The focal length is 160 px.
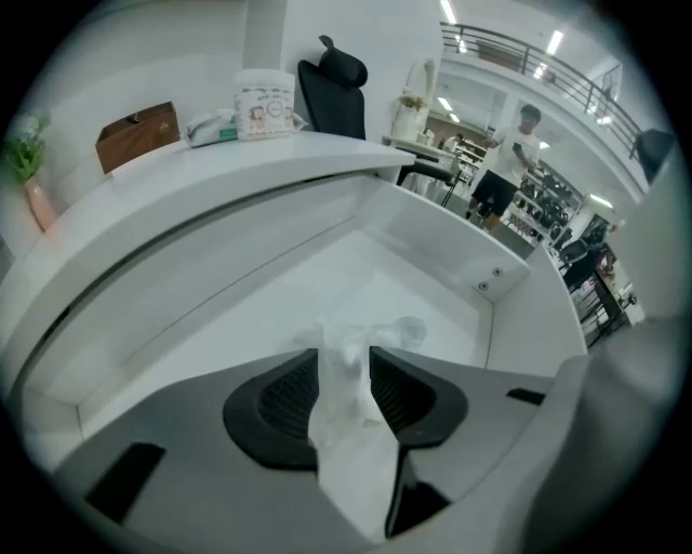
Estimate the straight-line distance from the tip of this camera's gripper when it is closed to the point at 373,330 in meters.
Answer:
0.046

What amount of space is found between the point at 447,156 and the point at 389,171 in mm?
1437

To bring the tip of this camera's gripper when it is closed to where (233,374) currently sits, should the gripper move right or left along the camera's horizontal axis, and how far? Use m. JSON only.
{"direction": "left", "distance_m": 0.059}

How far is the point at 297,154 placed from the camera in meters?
0.096

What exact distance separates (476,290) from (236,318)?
1.023 feet

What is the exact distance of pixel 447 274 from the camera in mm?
223

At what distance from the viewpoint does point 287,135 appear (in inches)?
6.52

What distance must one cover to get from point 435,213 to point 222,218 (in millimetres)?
252

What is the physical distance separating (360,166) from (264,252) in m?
0.129

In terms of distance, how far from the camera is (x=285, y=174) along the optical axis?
0.088m

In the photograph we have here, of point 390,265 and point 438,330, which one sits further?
point 390,265

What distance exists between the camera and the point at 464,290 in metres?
0.206

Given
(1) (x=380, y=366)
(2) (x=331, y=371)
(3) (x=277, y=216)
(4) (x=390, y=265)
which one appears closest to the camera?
(1) (x=380, y=366)

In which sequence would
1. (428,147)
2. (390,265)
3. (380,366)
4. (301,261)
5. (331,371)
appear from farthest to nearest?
(428,147) → (390,265) → (301,261) → (331,371) → (380,366)

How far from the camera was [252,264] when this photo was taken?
15.7cm

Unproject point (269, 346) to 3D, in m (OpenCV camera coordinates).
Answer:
(-0.064, 0.062, 0.125)

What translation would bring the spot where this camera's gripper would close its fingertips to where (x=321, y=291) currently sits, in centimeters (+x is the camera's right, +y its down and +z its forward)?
(-3.2, -3.5, 6.2)

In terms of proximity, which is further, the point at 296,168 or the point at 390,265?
the point at 390,265

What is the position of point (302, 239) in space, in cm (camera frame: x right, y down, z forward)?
(-5.4, -4.4, 20.3)

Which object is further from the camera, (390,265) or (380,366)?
(390,265)

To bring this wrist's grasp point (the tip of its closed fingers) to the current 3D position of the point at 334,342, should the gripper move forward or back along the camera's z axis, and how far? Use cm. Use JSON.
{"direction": "forward", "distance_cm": 2.8}

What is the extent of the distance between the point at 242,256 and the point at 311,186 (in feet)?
0.336

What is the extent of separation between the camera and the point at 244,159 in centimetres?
8.2

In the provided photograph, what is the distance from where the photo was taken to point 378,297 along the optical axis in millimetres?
179

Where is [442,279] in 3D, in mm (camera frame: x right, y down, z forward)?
(141, 8, 214)

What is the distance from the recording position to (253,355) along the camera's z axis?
0.118m

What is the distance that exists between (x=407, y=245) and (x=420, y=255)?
0.091 feet
